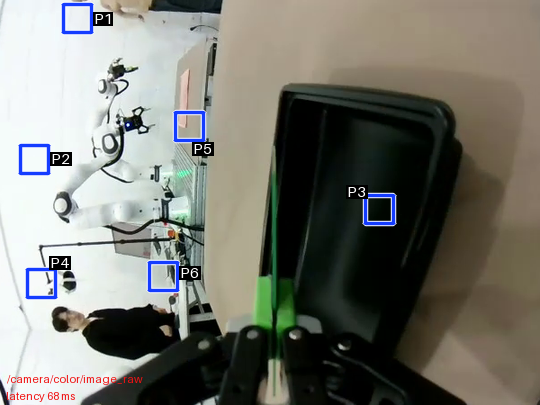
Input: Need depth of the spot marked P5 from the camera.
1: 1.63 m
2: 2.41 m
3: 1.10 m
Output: 1
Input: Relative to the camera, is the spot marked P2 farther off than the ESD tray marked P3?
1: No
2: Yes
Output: 2
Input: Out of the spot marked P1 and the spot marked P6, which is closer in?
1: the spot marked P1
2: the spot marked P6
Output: 1
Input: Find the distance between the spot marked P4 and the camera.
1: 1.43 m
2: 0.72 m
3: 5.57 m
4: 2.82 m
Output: 4
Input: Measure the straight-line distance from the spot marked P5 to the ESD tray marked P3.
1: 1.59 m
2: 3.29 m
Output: 1
